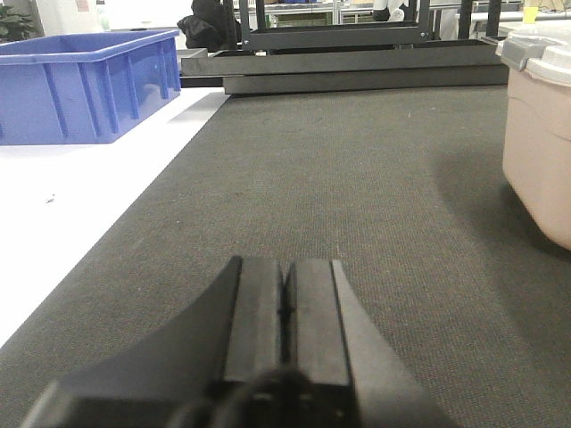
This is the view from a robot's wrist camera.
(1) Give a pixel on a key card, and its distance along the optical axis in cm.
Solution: I don't see the key card anywhere in the frame.
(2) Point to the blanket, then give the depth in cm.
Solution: I don't see any blanket in this image.
